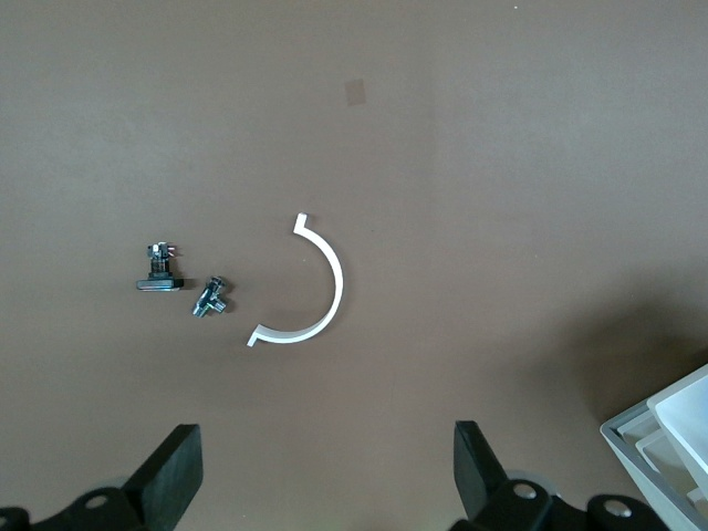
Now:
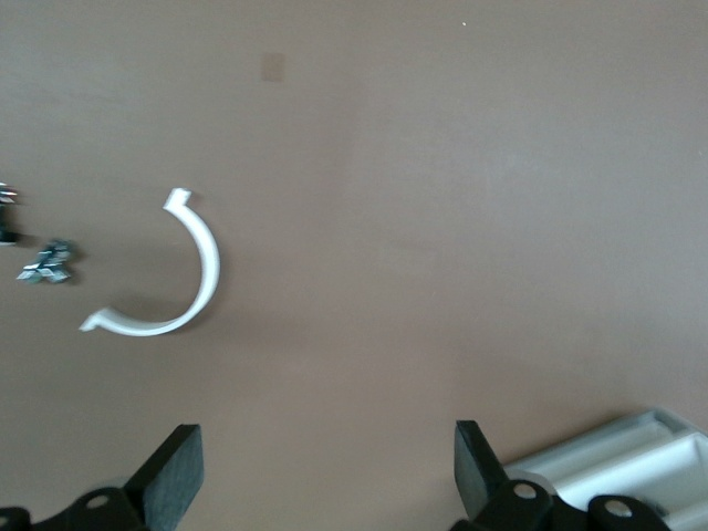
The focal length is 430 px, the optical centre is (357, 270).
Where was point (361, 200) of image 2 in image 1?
[454, 187]
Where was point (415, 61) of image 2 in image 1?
[477, 53]
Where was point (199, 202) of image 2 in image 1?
[316, 222]
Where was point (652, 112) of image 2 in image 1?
out of view
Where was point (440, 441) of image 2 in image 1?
[569, 388]
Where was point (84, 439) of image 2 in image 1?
[263, 436]
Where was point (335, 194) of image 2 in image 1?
[430, 187]
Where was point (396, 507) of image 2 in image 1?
[539, 454]
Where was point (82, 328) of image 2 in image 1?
[246, 344]
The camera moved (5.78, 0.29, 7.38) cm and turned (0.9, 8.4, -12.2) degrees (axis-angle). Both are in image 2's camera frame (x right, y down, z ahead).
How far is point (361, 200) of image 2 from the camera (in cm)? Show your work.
Same point in image 1: (454, 187)
Lens distortion: small
Without the rotation = (454, 187) rotated by (-0.9, -8.4, 12.2) degrees = (404, 211)
Parallax in x = 404 - 361 = 43 px
Pixels from centre = 404 - 357 = 47 px
Depth = (focal length * move right - pixels from centre * move ahead) / parallax = (430 * 5.78 - 47 * 7.38) / 43 = (2485.4 - 346.86) / 43 = 2138.54 / 43 = 49.7 cm
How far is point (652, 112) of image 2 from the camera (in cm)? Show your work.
Same point in image 1: out of view, so can't triangulate
Depth by eye ≈ 50.2 cm
